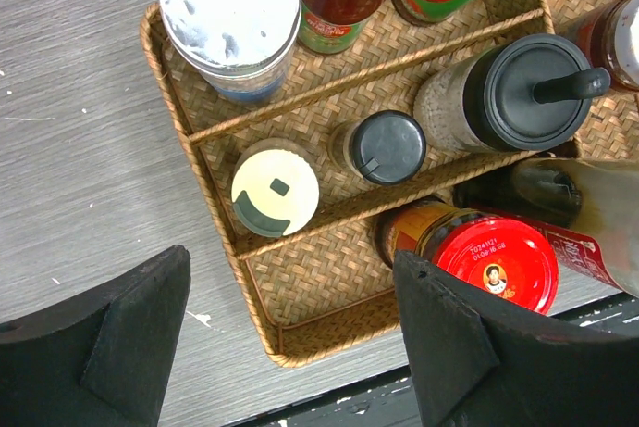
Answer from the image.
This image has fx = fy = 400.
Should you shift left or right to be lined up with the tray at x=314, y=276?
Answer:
right
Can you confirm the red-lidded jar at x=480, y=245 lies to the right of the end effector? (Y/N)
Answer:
Y
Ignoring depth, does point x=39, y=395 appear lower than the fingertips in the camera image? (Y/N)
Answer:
Y
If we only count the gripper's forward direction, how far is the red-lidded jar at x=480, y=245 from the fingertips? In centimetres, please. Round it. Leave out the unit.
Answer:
3
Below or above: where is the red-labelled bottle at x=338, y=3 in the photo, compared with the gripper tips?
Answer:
above
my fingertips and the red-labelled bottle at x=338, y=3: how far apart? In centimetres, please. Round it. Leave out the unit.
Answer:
14
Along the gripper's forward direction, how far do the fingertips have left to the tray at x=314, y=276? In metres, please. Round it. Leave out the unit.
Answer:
0.09
